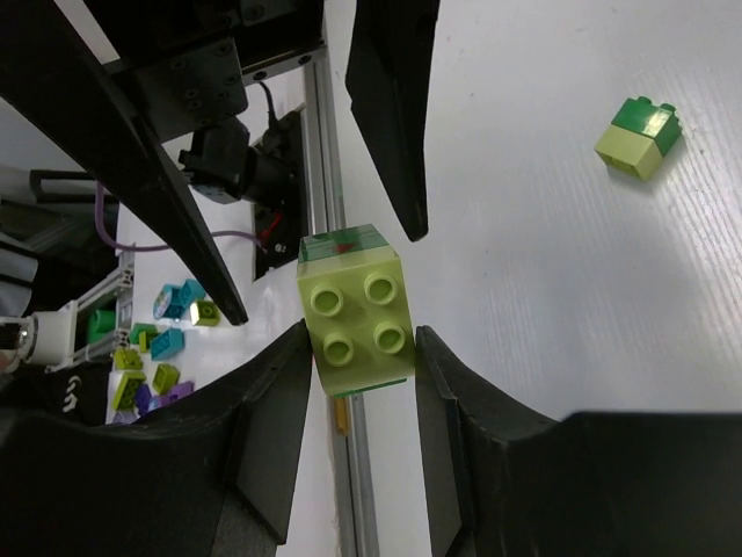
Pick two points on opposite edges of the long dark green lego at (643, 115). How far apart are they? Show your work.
Physical size ≈ 4.2 cm
Endpoints: (624, 104), (678, 137)
Apparent size = √((678 − 624)² + (137 − 104)²) = 63 px
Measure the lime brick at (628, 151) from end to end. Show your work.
Physical size ≈ 4.4 cm
Endpoints: (601, 139), (660, 165)
Apparent size = √((660 − 601)² + (165 − 139)²) = 64 px
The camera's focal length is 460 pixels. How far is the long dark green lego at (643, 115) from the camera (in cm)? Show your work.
Distance = focal length × physical size ÷ apparent size = 460 × 4.2 ÷ 63 = 30.7 cm
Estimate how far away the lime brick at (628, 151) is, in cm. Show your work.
Distance = focal length × physical size ÷ apparent size = 460 × 4.4 ÷ 64 = 31.6 cm
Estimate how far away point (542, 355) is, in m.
0.336
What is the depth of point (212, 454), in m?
0.062
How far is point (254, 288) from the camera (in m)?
0.588
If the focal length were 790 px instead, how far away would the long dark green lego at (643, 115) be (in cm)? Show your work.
Distance = focal length × physical size ÷ apparent size = 790 × 4.2 ÷ 63 = 52.7 cm
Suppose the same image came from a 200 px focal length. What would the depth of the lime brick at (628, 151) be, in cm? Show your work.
Distance = focal length × physical size ÷ apparent size = 200 × 4.4 ÷ 64 = 13.8 cm
